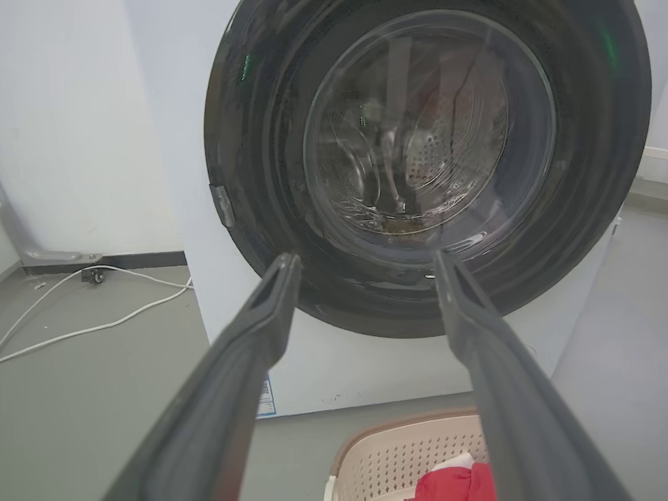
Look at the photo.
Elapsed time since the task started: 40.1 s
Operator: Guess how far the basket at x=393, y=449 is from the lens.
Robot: 48.7 centimeters
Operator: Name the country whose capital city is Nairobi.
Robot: Kenya
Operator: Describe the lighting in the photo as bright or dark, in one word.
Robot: Bright
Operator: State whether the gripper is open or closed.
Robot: It is open
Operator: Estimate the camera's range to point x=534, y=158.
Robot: 40.8 centimeters
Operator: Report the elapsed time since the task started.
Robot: 40.1 s
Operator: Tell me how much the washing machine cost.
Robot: I can't tell the washing machine's price from the photo.
